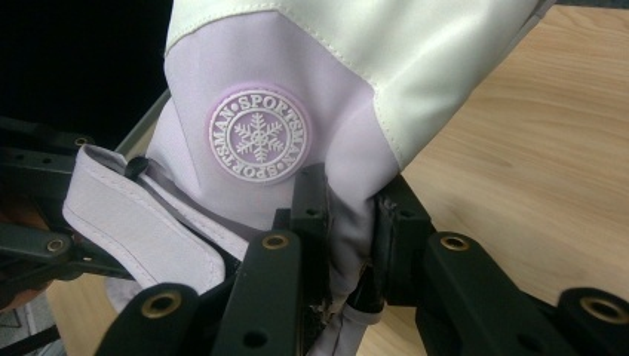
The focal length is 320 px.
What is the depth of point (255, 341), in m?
0.049
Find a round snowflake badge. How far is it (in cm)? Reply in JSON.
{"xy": [257, 137], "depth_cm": 8.7}
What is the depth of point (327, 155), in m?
0.092
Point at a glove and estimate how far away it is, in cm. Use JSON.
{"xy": [356, 60], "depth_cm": 7.8}
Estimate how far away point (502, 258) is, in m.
0.239
